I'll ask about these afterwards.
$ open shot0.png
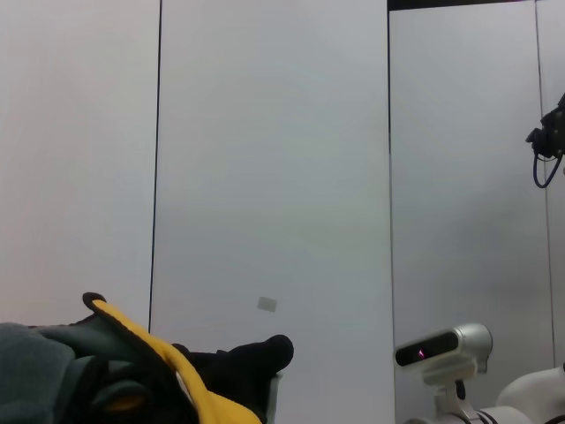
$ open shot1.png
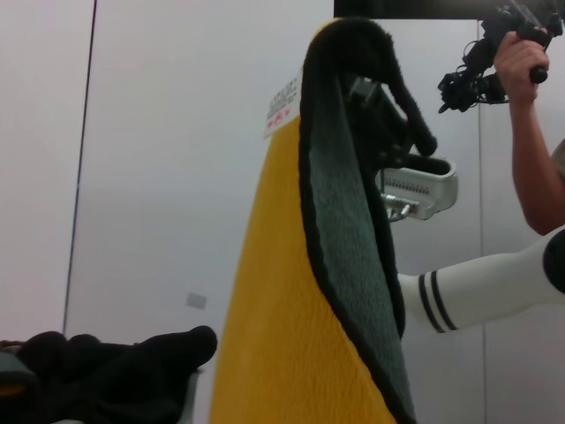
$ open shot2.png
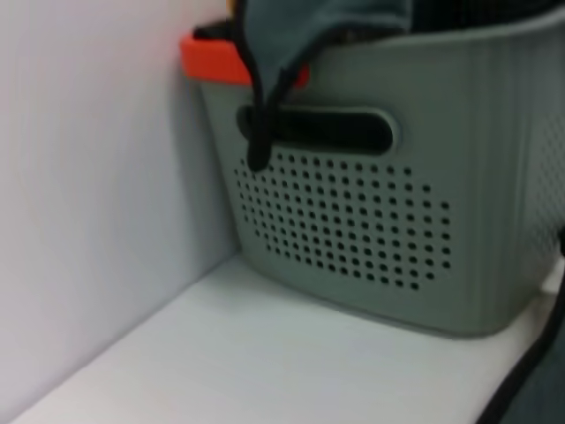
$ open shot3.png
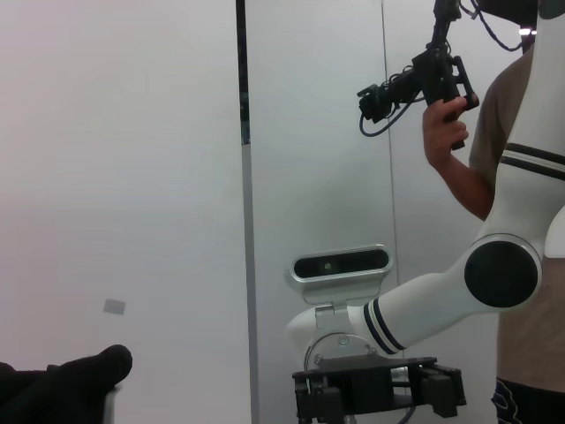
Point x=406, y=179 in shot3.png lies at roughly 153.8 cm from the camera.
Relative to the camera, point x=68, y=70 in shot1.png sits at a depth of 83.8 cm.
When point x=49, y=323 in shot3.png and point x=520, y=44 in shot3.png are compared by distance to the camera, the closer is point x=49, y=323 in shot3.png.
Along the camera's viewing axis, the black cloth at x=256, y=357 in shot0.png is 54.3 cm out.
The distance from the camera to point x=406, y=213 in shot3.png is 152.8 cm.
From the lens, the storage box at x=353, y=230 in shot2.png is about 37.0 cm away.
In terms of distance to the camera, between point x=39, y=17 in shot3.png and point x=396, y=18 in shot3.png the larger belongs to point x=396, y=18 in shot3.png.
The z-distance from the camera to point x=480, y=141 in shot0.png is 148.6 cm.
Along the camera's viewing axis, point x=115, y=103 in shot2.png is 38.2 cm out.
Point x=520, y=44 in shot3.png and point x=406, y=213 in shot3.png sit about 55.0 cm from each other.
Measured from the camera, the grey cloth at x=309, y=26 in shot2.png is 29.8 cm away.
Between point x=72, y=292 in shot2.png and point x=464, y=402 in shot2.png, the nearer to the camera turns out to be point x=464, y=402 in shot2.png.
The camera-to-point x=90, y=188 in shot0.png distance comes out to 81.9 cm.
